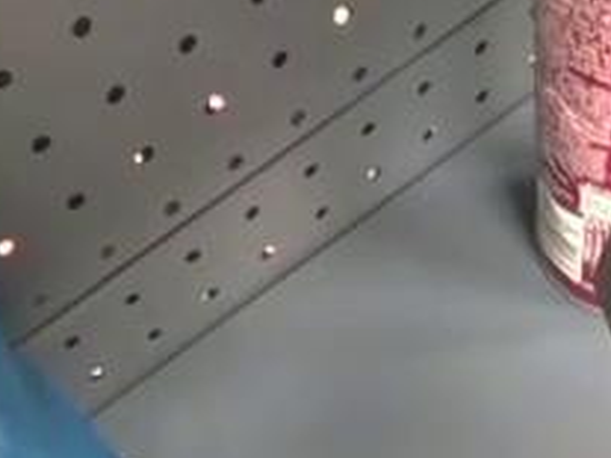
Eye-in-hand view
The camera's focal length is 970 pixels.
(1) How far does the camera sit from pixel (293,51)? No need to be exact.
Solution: 0.30 meters
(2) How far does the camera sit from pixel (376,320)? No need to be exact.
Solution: 0.35 meters
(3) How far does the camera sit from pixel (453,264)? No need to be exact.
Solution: 0.36 meters
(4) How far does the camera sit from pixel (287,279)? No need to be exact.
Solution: 0.36 meters
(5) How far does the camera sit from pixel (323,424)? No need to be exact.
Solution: 0.33 meters
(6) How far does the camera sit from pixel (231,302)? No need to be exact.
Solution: 0.35 meters
